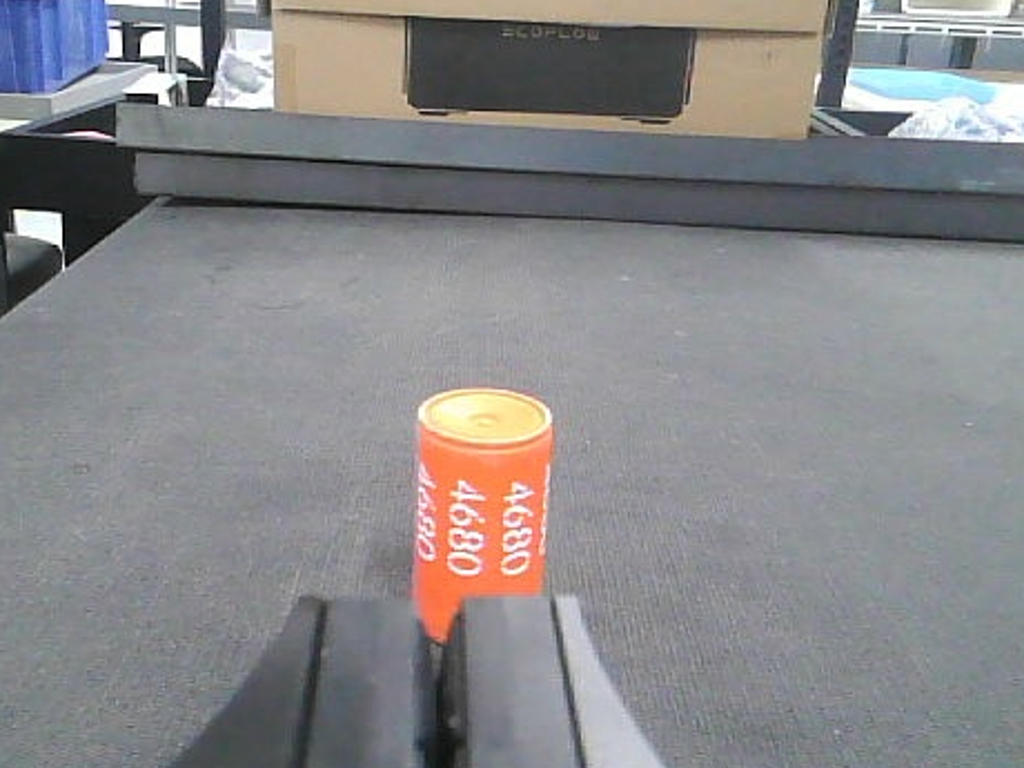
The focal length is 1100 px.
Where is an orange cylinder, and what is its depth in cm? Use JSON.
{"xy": [486, 506], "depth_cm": 34.8}
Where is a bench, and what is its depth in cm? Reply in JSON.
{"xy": [844, 430], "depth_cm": 55.8}
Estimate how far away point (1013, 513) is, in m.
0.48
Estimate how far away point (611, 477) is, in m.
0.50
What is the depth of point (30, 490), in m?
0.47
